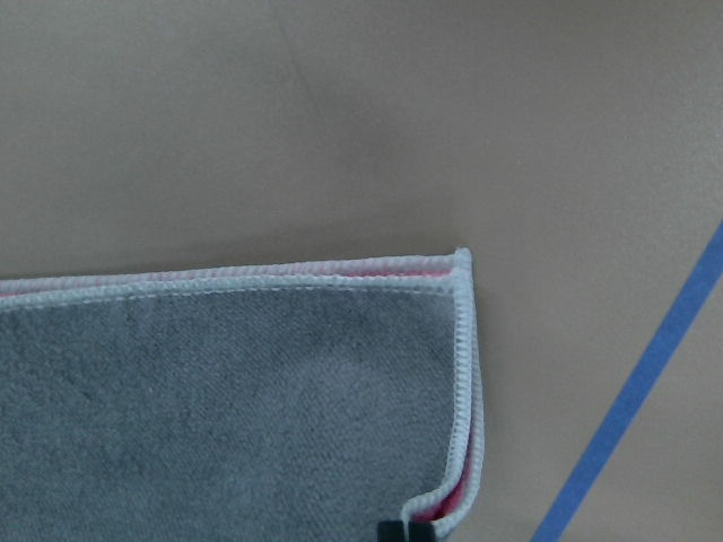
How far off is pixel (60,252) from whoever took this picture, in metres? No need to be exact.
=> 0.20 metres.
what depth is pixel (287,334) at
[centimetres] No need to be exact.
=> 19 centimetres.
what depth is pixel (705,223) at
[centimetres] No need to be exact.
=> 19 centimetres.
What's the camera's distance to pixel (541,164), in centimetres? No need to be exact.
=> 18 centimetres.
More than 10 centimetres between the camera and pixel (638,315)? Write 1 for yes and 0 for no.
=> 1
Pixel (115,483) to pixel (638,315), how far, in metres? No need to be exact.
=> 0.21 metres.
